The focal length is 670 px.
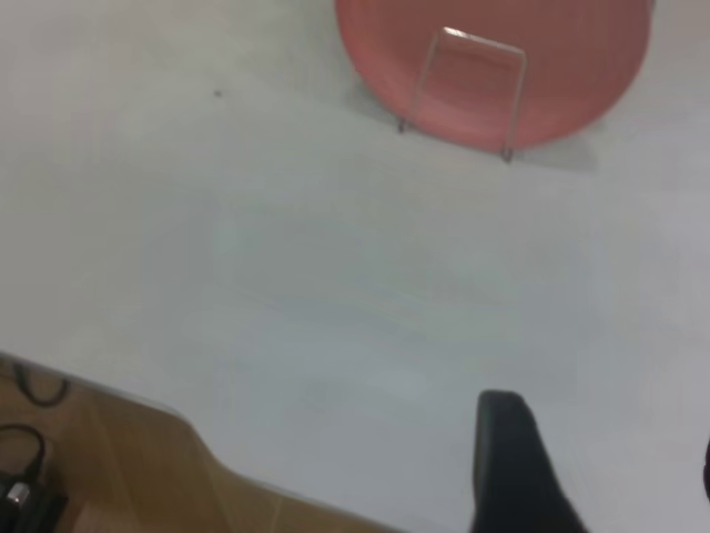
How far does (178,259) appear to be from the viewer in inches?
18.65

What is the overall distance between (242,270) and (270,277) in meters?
0.020

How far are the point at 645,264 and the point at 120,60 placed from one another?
17.10 inches

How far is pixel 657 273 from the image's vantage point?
481 millimetres

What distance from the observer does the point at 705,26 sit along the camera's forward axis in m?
0.592

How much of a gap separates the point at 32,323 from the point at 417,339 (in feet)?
0.836

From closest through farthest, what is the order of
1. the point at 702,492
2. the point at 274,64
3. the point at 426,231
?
the point at 702,492 → the point at 426,231 → the point at 274,64

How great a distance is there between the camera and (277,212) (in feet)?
1.618

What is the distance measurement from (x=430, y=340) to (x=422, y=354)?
0.48 inches

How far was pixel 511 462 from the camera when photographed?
9.7cm

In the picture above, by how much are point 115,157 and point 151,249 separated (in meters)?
0.086

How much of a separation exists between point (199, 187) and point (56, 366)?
15.9 centimetres

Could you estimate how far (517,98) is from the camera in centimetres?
50.8

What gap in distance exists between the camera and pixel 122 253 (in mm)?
474

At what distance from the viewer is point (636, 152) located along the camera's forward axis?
52.8 cm

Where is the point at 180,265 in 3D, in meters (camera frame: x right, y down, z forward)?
(-0.117, -0.004, 0.471)

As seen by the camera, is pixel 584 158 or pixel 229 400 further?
pixel 584 158

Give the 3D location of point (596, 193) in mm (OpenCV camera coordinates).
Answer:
(186, -59, 510)

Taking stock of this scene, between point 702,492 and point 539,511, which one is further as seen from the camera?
point 702,492

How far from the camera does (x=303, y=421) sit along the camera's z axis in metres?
0.425

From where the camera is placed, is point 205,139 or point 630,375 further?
point 205,139

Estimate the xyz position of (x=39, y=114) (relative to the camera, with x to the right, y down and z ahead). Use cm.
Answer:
(-23.8, -12.1, 52.5)

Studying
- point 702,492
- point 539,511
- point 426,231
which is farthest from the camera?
point 426,231
